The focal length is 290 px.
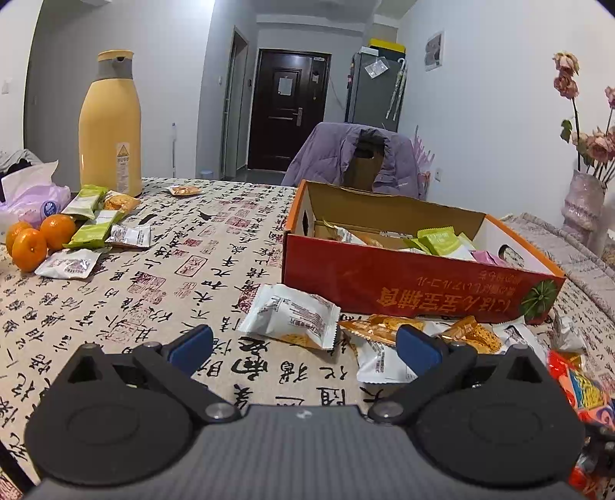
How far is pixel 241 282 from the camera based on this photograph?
0.288 m

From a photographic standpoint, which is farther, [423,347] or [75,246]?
[75,246]

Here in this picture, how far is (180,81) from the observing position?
2161mm

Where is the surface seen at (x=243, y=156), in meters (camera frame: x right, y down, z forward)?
(-1.015, -1.636, 4.433)

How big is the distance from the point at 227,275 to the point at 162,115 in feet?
9.040

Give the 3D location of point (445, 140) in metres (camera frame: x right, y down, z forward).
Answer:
(0.963, -0.801, 1.700)

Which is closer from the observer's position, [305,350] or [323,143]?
[305,350]

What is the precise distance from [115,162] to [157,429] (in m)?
0.549

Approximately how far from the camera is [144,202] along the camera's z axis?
477mm

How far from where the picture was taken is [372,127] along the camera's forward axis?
112.6 centimetres

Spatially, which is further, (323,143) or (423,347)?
(323,143)

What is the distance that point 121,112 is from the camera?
40.6 centimetres

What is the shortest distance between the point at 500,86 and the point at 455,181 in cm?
68.2

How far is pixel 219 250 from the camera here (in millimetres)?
343

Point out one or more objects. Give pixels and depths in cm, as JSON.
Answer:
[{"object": "white packet", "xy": [292, 321], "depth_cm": 20.8}, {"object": "red cardboard box", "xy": [415, 285], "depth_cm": 24.3}, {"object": "yellow thermos", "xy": [110, 127], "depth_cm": 40.0}, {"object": "purple jacket", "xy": [330, 153], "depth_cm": 115.4}]

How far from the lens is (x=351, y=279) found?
9.61 inches

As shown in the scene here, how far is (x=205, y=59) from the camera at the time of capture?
209.5 cm

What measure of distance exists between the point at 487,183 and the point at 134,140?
4.863 ft
